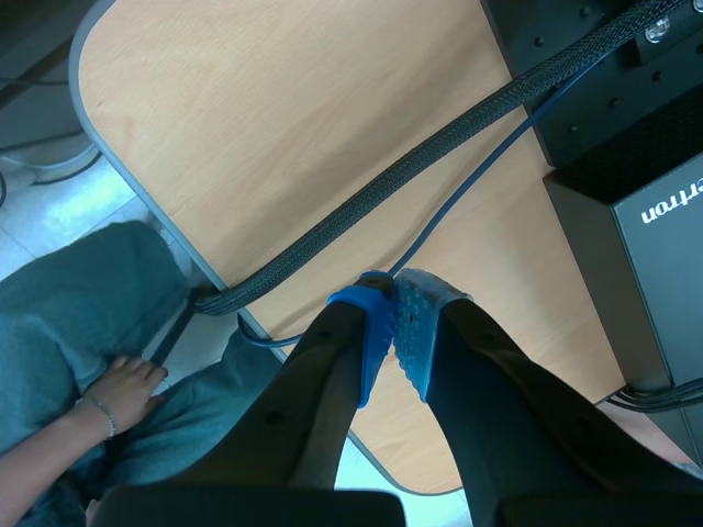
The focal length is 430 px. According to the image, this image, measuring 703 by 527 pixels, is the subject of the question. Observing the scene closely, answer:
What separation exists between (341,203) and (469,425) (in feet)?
0.730

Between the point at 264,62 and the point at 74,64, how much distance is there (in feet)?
0.358

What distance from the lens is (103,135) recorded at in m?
0.263

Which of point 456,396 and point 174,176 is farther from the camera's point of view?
point 174,176

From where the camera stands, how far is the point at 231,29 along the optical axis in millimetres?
248

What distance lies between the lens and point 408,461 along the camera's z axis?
0.397 metres

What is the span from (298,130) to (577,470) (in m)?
0.256

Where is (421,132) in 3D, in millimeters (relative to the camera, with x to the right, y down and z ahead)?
(43, -92, 283)

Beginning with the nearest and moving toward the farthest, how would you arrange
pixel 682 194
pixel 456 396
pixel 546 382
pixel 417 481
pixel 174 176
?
pixel 546 382
pixel 456 396
pixel 682 194
pixel 174 176
pixel 417 481

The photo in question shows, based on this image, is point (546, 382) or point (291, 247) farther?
point (291, 247)

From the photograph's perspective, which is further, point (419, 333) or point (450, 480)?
point (450, 480)

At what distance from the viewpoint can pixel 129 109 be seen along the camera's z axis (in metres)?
0.259

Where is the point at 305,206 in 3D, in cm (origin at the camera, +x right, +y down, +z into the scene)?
(-3.3, -4.4, 29.5)

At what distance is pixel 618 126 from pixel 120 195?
3.133 ft

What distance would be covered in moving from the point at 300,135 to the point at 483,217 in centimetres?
14.2

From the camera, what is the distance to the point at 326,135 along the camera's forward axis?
0.278 meters

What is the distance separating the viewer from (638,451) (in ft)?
0.197

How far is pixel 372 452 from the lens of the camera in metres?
0.387

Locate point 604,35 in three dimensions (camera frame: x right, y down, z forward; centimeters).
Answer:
(14.1, -13.4, 24.2)

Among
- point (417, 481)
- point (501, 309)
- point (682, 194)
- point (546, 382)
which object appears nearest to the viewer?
point (546, 382)

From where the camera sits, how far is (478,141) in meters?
0.289

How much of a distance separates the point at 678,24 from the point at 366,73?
18.9 cm

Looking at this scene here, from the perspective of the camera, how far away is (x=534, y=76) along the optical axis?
0.243 meters
